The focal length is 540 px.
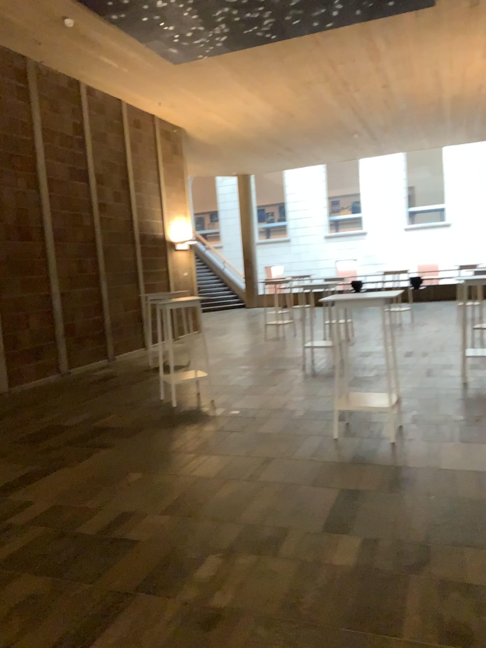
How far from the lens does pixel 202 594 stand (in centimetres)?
246

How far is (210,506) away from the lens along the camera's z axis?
132 inches

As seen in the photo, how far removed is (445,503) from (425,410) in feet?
6.05

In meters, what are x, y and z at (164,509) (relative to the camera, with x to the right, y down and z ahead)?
(-0.49, 1.16, 3.37)

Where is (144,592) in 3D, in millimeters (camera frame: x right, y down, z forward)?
(-463, 1255, 2516)

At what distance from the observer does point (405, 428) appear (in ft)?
15.0

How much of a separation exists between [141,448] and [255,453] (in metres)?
1.00

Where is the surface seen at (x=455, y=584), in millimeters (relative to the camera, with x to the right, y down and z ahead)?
(937, 1162, 2398)

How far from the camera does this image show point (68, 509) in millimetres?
3496

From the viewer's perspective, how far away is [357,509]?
3184mm

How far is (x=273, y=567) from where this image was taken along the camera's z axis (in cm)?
263

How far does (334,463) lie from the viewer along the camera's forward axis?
12.9 ft

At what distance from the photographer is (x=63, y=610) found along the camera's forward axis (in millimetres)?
2430

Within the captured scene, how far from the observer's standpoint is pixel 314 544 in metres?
2.82
